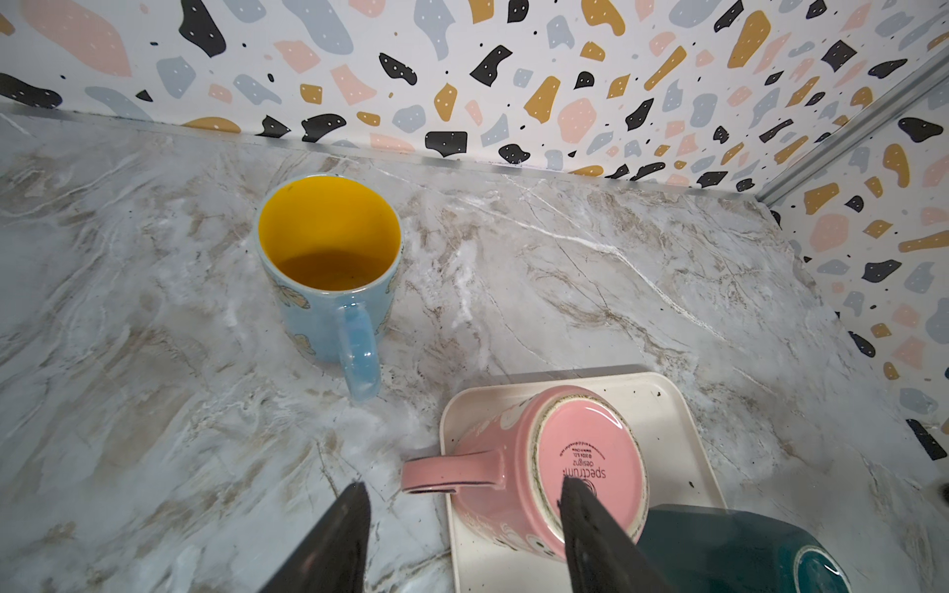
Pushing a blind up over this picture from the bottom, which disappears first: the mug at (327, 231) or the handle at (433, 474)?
the handle

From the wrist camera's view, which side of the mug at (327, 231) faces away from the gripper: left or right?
left

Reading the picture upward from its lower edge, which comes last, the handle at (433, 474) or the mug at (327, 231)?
the mug

